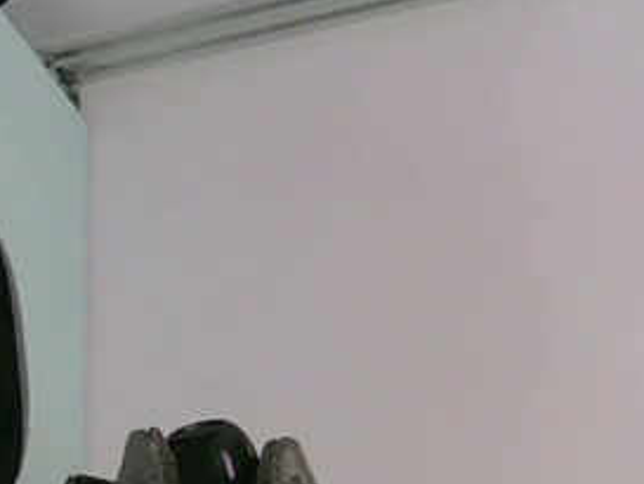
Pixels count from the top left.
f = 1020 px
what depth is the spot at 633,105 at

88.7 cm.

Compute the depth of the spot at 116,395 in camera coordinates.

87.0 cm.

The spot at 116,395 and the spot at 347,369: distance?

20.5 cm.

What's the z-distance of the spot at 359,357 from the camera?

83.6 cm.

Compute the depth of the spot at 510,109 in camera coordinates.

91.0 cm.

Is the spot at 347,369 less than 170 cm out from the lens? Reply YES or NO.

YES.

